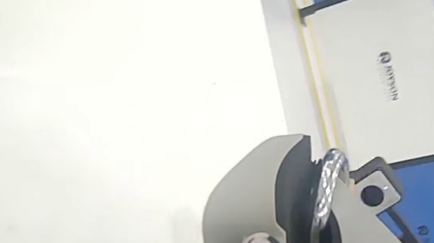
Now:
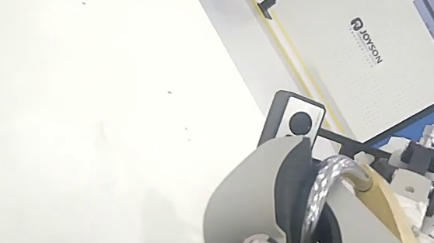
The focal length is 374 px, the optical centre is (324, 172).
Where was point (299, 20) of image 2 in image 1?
[332, 36]
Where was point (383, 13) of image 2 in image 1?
[412, 54]
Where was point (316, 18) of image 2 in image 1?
[348, 39]
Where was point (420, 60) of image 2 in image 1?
[433, 109]
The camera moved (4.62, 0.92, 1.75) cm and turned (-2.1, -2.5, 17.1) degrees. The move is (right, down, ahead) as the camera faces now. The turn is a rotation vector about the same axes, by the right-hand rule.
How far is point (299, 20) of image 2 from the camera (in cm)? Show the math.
Match in image 1: (332, 36)
Lens distortion: small
Corrected for the turn = (332, 36) rotated by (2.1, 2.5, -17.1) degrees = (305, 22)
Shift in x = 305 − 299 = 6 px, too small to triangulate
Depth ≈ 304.4 cm
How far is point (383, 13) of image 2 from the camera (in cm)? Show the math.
Match in image 1: (412, 54)
Lens distortion: small
Corrected for the turn = (412, 54) rotated by (2.1, 2.5, -17.1) degrees = (389, 14)
Shift in x = 389 − 383 = 6 px, too small to triangulate
Depth ≈ 285.9 cm
